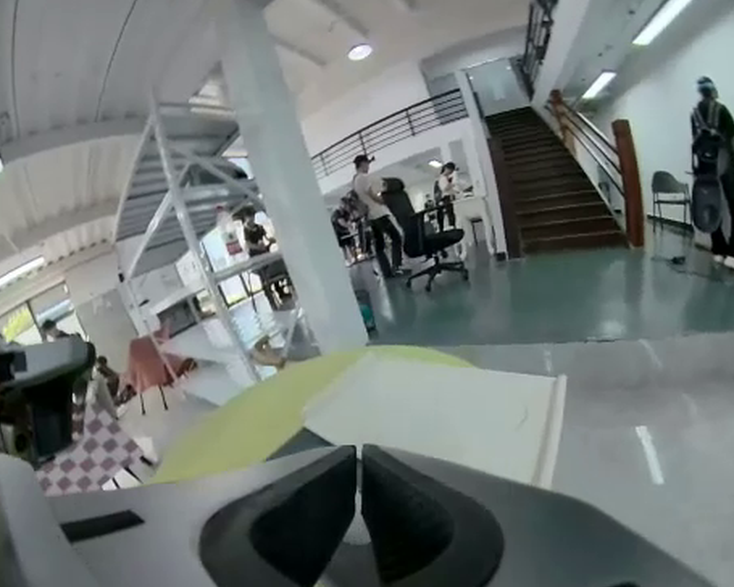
further back: the spot at (158, 223) or the lid at (455, 408)	The spot at (158, 223)
how much farther the spot at (278, 234) is than the spot at (300, 442)	1.048 m
depth reading for the spot at (571, 187)	2.406 m
closer to viewer the spot at (496, 423) vs the spot at (263, 418)	The spot at (496, 423)
estimated depth of the spot at (323, 279)	1.282 m
